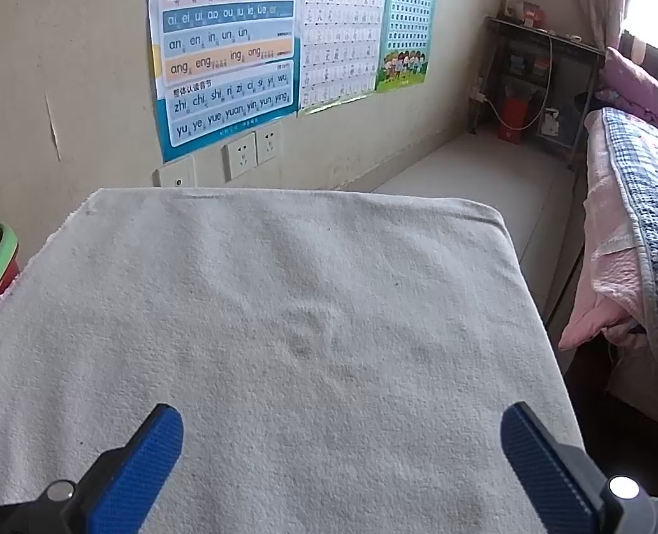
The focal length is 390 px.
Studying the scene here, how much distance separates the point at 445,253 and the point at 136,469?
36.2 centimetres

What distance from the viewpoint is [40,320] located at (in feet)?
0.959

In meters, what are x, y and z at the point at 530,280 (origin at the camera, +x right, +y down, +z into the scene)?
(0.622, 0.032, 1.101)

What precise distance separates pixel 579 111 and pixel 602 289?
6.771ft

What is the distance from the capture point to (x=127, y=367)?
266 millimetres

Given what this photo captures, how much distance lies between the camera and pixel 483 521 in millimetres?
186

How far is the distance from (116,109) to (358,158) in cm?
87.1

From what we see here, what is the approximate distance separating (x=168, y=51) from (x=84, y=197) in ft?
0.946

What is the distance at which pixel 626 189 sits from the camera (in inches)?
21.56

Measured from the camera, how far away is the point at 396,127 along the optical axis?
4.653ft

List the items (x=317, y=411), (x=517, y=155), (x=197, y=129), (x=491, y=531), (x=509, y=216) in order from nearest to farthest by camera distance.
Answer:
(x=491, y=531), (x=317, y=411), (x=197, y=129), (x=509, y=216), (x=517, y=155)

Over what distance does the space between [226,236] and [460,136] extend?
1991mm

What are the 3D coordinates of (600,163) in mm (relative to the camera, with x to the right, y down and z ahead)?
(713, -290, 833)

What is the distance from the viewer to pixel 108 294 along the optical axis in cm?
32.4

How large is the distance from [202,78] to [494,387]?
27.77 inches

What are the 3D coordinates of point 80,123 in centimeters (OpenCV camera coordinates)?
(-39.3, -23.5, 50.3)

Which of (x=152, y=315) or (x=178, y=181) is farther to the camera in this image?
(x=178, y=181)

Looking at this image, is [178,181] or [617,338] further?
[178,181]

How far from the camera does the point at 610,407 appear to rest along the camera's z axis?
0.380 m

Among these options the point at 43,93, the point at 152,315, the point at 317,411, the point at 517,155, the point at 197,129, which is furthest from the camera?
the point at 517,155

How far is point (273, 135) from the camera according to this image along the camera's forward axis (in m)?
0.908

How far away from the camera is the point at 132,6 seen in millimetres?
471

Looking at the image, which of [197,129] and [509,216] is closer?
[197,129]
